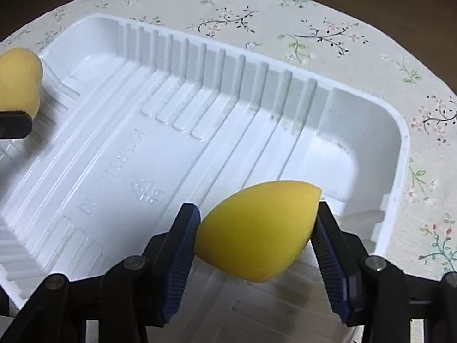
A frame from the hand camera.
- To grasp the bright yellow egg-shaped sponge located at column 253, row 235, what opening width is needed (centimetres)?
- roughly 3.7 cm
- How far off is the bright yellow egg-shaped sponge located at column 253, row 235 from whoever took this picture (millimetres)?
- roughly 102 mm
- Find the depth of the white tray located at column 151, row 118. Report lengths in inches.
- roughly 7.1 in
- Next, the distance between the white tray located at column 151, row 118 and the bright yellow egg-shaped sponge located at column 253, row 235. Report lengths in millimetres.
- roughly 115 mm
